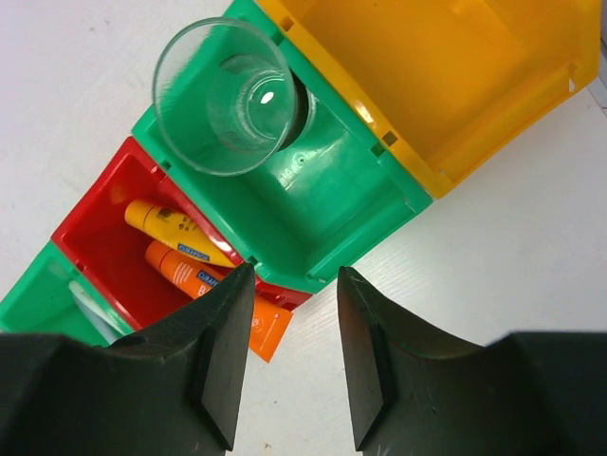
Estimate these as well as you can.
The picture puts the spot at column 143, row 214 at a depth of 13.0 in.
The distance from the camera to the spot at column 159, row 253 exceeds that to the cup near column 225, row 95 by 2.6 in.
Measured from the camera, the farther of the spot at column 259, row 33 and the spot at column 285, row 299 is the spot at column 285, row 299.
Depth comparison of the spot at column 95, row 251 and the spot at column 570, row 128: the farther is the spot at column 95, row 251.
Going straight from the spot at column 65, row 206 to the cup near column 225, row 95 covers 9.2 in.
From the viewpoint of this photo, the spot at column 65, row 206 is 15.1 in away.
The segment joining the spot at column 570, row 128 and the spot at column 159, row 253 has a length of 13.4 in.
